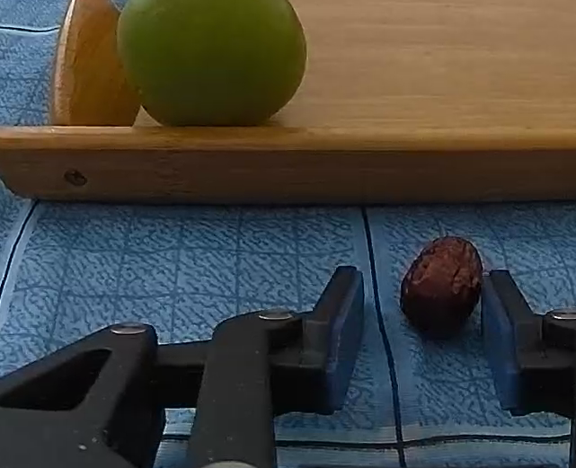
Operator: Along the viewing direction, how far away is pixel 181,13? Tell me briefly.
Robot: The distance from the camera to pixel 181,13 is 18.9 cm.
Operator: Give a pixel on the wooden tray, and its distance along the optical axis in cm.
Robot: 468,60, 26.1 cm
